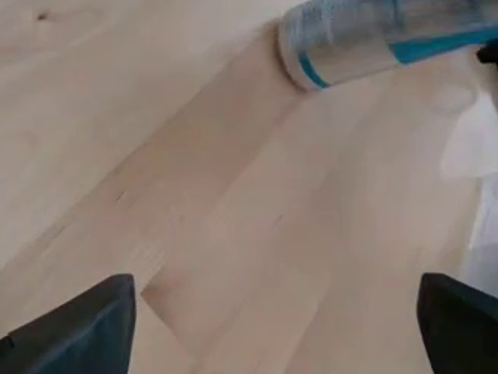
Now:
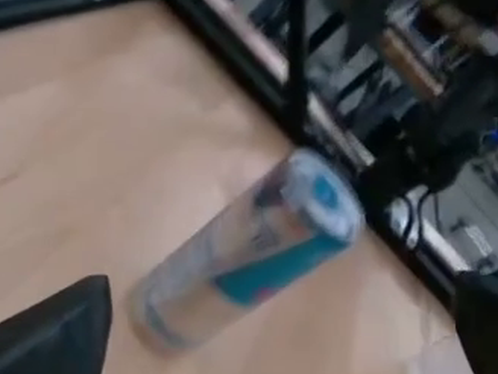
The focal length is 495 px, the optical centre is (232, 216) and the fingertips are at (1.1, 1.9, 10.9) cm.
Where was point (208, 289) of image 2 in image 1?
[374, 29]
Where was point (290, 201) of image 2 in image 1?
out of view
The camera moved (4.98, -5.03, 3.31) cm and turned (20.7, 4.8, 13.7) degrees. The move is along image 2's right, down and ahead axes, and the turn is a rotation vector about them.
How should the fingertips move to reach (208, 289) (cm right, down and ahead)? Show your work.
Match in image 1: (374, 29)
Lens distortion: small
Without the rotation = (374, 29) rotated by (-20.7, -4.8, -13.7) degrees = (298, 195)
Parallax in y = 195 - 289 = -94 px
Pixels from centre = 195 - 216 = -21 px
Depth = (focal length * move down - pixels from centre * move ahead) / parallax = (495 * (-5.03) - (-21) * 3.31) / (-94) = (-2489.85 - (-69.51)) / (-94) = -2420.34 / (-94) = 25.7 cm
Right of the camera = (x - centre x) * depth / focal length = (208 - 232) * 25.7 / 495 = -1.2 cm
Down from the camera = (y - centre y) * depth / focal length = (289 - 216) * 25.7 / 495 = 3.8 cm
Offset = (right, down, depth) - fingertips = (-1.2, 3.8, 25.7) - (1.1, 1.9, 10.9) = (-2.3, 1.9, 14.8) cm
Between the fingers? no
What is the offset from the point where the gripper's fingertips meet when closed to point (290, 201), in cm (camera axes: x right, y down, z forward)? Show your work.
Match in image 1: out of view, so can't triangulate
Depth by eye ≈ 22.1 cm
Right of the camera = (x - centre x) * depth / focal length = (290 - 232) * 22.1 / 495 = 2.6 cm
Down from the camera = (y - centre y) * depth / focal length = (201 - 216) * 22.1 / 495 = -0.7 cm
Offset = (right, down, depth) - fingertips = (2.6, -0.7, 22.1) - (1.1, 1.9, 10.9) = (1.5, -2.6, 11.2) cm
Between the fingers? no
